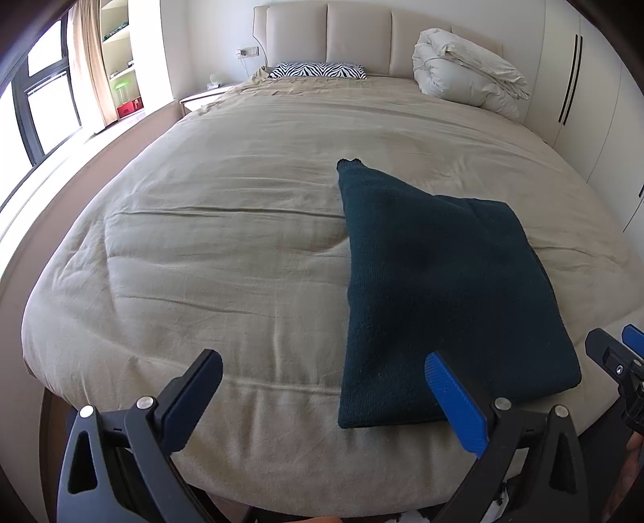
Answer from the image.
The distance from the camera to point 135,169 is 14.7 in.
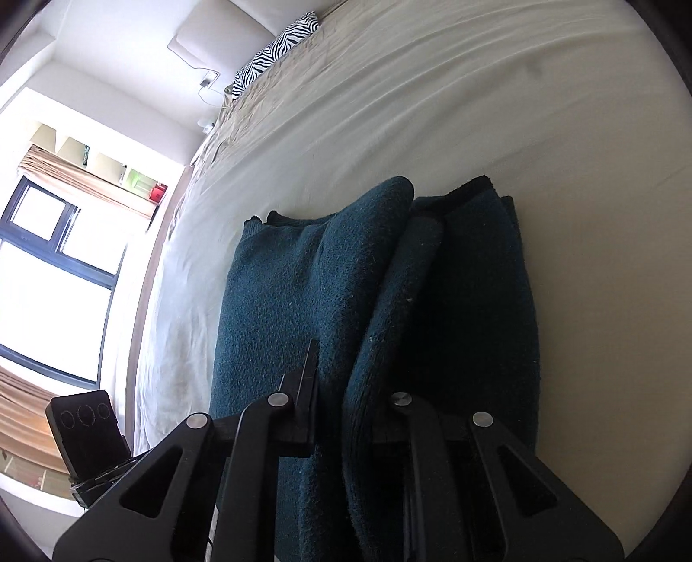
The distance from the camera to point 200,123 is 63.1 in.
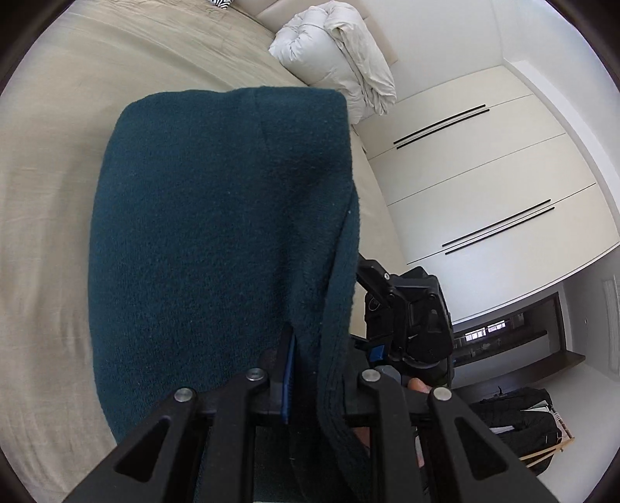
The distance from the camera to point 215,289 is 5.1 in.
